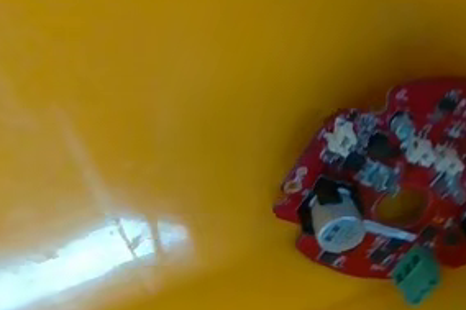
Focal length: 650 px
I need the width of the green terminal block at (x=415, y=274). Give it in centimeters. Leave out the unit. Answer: 1.6
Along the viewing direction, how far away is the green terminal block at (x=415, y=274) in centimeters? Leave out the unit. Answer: 23.4
